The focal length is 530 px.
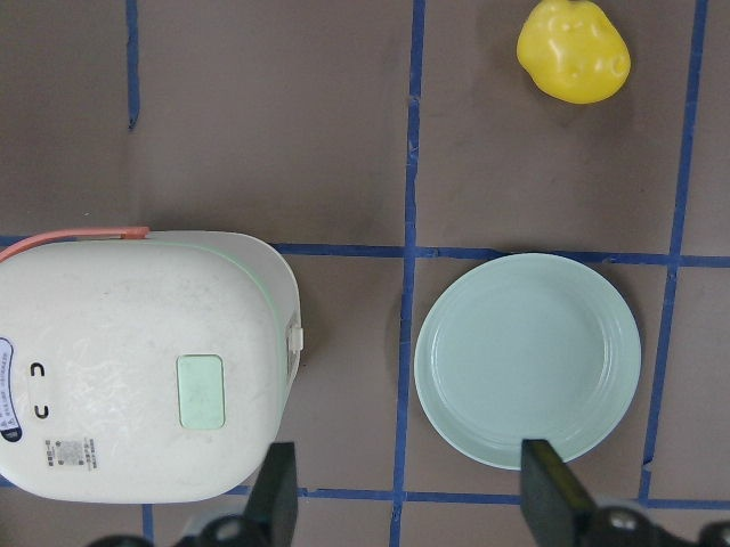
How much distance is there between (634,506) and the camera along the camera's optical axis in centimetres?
51.3

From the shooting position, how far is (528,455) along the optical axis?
0.145 meters

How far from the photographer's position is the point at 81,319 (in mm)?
298

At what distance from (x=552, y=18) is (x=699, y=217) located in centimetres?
22.2

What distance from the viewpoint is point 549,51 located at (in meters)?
0.410

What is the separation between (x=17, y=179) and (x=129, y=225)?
0.346ft

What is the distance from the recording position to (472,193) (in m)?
0.468

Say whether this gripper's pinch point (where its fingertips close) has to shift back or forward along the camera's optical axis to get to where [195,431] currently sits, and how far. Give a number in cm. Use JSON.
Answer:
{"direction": "forward", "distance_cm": 15.2}

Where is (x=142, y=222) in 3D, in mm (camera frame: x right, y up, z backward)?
(-207, 43, -474)

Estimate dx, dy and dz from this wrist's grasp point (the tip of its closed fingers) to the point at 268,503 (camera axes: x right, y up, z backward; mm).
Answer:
(-34, 7, 40)

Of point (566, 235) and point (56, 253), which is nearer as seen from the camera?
point (56, 253)

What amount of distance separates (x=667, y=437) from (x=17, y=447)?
53.2 centimetres

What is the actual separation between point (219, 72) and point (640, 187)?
1.252ft

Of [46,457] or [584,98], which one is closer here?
[46,457]

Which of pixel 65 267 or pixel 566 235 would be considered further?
pixel 566 235

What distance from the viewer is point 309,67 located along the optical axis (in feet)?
1.484

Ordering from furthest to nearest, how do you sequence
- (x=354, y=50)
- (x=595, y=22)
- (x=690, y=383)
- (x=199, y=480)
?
(x=690, y=383) → (x=354, y=50) → (x=595, y=22) → (x=199, y=480)

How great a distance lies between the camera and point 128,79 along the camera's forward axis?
455 millimetres

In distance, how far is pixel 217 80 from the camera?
454 mm

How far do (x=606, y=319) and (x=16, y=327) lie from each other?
0.448 meters

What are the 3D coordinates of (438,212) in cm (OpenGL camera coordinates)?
(6.0, 5.1, -47.1)

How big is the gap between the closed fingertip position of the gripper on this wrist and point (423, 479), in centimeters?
38.2

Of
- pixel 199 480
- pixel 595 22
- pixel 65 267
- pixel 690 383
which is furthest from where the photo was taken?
pixel 690 383

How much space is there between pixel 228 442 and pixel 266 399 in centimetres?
3.4

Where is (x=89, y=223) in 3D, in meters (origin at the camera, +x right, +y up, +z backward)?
(-0.254, 0.042, -0.474)

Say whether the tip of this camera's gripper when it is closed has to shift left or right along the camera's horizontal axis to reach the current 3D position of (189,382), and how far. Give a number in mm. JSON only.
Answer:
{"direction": "left", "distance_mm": 116}

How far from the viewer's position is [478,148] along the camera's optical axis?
1.515 feet
